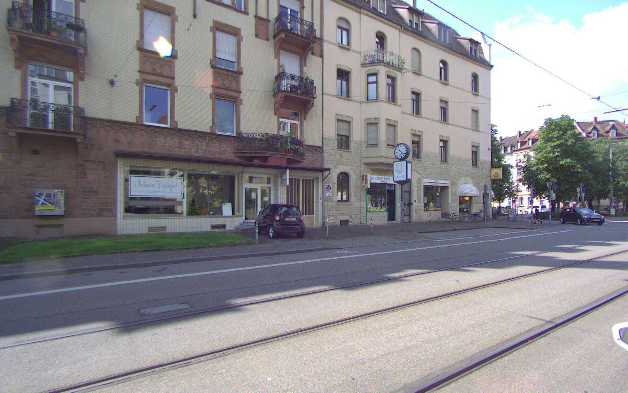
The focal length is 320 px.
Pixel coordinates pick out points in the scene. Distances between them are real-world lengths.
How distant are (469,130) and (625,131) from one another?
65291 mm

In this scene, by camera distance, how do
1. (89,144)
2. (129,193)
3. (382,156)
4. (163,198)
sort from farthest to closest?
(382,156)
(129,193)
(163,198)
(89,144)

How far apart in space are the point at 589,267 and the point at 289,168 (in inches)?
594

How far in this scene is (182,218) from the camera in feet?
53.6

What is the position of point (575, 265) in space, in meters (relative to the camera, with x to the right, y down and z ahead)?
(6.52, 1.59, 8.09)

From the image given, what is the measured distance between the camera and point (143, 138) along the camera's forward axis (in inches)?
605

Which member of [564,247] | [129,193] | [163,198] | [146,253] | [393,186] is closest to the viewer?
[146,253]

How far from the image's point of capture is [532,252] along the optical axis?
9987mm

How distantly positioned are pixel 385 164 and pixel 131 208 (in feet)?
54.8

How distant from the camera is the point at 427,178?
27414 mm

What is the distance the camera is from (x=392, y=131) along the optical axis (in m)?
23.7

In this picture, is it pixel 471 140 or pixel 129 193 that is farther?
pixel 471 140

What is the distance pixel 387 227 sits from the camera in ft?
64.9

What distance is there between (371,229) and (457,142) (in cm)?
1653

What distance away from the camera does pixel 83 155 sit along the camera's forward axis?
556 inches

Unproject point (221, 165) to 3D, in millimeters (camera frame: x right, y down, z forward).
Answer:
(-5156, -1755, 17487)

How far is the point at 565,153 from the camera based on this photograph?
44201 millimetres

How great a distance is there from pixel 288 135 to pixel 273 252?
10342mm

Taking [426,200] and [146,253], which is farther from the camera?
[426,200]

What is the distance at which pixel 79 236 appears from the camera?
39.4 ft

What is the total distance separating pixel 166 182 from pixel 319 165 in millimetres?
8769

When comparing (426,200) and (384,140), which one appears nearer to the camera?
(384,140)

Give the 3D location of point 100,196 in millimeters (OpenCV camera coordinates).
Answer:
(-9691, -85, 14432)
